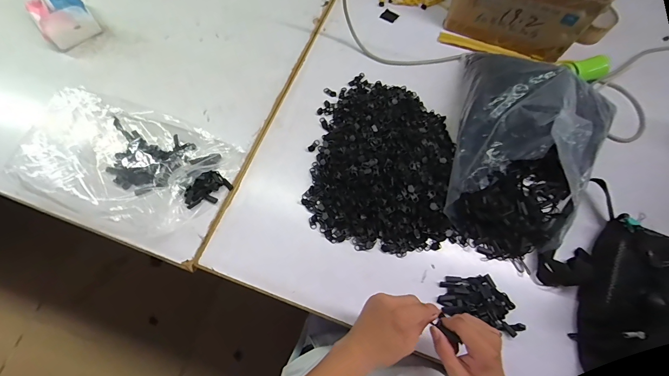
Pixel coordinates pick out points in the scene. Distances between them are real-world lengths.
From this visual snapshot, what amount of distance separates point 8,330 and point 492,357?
1632 millimetres

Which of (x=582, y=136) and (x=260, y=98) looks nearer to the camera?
(x=582, y=136)

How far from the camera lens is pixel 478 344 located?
36.5 centimetres

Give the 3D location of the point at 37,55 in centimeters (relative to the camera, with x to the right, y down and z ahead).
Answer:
(-61.0, -27.3, 66.2)

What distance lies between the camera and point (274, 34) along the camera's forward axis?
0.693m

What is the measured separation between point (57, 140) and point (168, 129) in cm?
18.5

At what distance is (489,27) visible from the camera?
0.674m

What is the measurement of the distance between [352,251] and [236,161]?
0.861ft

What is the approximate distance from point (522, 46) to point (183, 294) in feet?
4.273

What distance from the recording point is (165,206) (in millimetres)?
533

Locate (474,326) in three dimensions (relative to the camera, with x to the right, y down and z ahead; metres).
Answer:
(0.170, 0.168, 0.390)

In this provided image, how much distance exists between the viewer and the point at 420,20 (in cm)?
71.3

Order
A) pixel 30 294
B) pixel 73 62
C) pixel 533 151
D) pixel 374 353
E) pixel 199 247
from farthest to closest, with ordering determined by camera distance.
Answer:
pixel 30 294
pixel 73 62
pixel 199 247
pixel 533 151
pixel 374 353

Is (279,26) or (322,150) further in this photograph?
(279,26)

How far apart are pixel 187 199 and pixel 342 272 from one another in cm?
29.0

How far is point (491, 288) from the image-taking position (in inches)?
20.27

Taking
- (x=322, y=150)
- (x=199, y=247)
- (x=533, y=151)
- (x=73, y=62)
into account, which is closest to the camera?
(x=533, y=151)

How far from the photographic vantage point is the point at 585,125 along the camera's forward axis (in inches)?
15.82

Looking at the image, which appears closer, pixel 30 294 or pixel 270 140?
pixel 270 140

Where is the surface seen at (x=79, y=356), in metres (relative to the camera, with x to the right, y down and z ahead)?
(-0.921, 0.610, 1.166)

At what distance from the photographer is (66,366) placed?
1.157 m

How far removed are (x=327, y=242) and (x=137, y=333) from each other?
3.493 feet

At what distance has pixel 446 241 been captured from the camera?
54.1 centimetres
